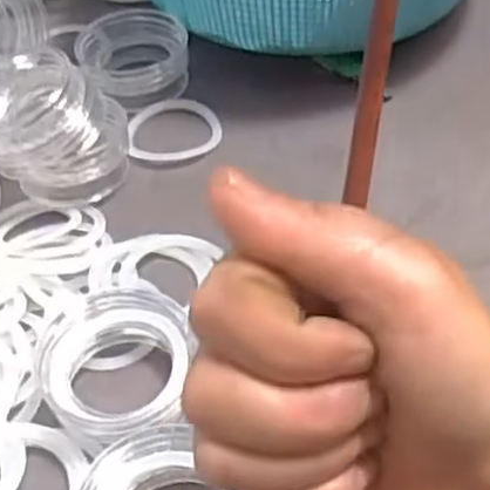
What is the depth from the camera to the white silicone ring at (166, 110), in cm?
50.6
